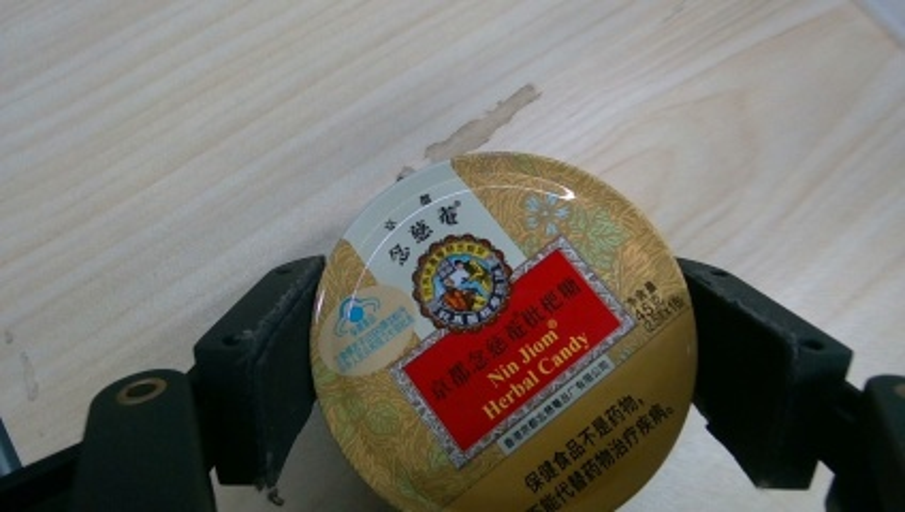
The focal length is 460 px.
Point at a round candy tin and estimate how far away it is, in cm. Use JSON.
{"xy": [504, 327], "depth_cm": 7.8}
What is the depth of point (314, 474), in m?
0.114
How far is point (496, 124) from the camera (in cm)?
13.4
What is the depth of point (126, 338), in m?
0.121
